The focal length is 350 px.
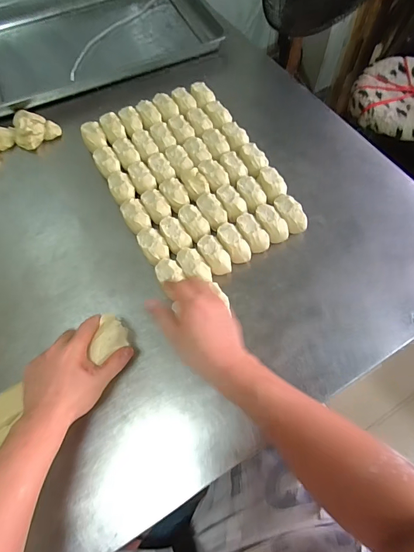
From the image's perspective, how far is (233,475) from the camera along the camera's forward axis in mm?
543

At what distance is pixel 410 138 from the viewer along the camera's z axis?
0.971m

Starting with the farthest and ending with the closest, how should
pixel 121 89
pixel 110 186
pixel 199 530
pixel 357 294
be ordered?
pixel 121 89
pixel 110 186
pixel 357 294
pixel 199 530

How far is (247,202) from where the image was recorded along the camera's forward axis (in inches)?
25.11

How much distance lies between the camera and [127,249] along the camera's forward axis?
2.060ft

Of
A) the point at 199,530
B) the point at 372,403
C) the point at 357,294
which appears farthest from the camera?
the point at 372,403

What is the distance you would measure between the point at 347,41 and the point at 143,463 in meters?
1.495

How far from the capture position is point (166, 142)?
28.02 inches

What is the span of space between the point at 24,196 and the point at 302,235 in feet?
1.859

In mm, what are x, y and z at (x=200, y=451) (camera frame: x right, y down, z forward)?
(-9, 249, 500)

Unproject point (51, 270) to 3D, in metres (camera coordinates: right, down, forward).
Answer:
(-0.289, -0.010, 0.653)

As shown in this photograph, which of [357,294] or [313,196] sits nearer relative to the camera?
[357,294]

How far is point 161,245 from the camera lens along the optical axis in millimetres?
603

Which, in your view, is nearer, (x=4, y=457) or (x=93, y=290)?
(x=4, y=457)

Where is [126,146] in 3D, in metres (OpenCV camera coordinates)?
(-0.161, -0.259, 0.705)

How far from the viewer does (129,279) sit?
604 millimetres

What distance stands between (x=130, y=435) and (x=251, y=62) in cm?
87.8

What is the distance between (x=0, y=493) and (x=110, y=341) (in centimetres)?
20.5

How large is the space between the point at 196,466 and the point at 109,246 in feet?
1.278

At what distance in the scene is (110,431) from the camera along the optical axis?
0.503 m

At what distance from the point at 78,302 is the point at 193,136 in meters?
0.396

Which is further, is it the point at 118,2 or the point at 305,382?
the point at 118,2

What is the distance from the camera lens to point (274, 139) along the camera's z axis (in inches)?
29.31
